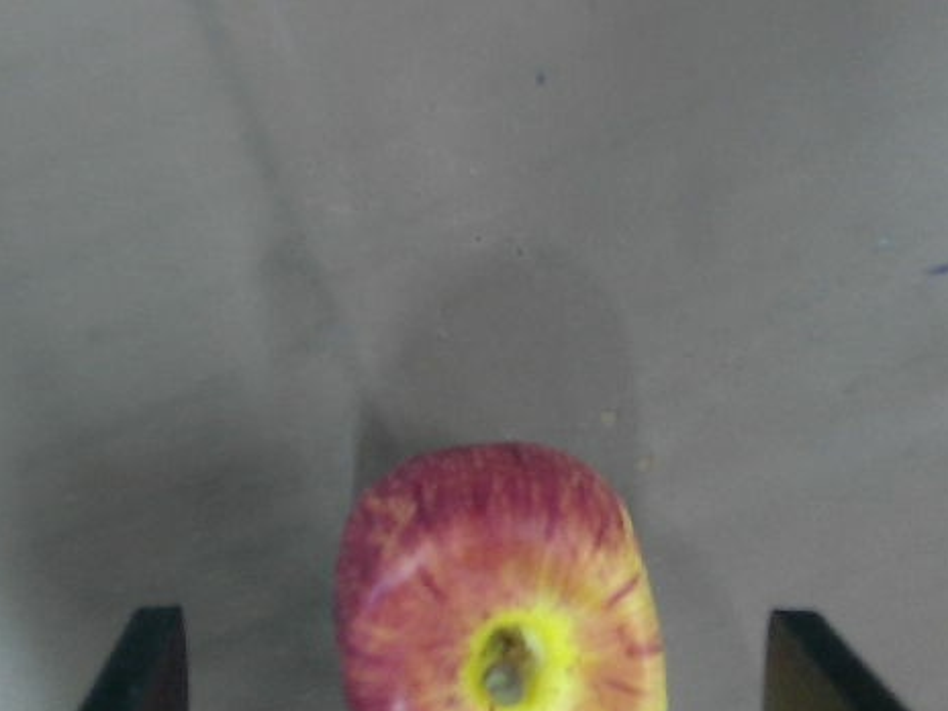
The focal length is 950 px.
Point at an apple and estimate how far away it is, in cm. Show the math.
Pixel: (501, 640)
Opposite edges: (339, 652), (655, 612)
Size in pixels = √((655 - 339)² + (652 - 612)²) = 319 px
Physical size ≈ 6.4 cm
Distance from the camera = focal length × physical size / size in pixels = 950 × 6.4 / 319 = 19.1 cm
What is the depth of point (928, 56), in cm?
23.6
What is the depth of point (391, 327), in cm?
23.7
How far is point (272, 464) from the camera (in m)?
0.24
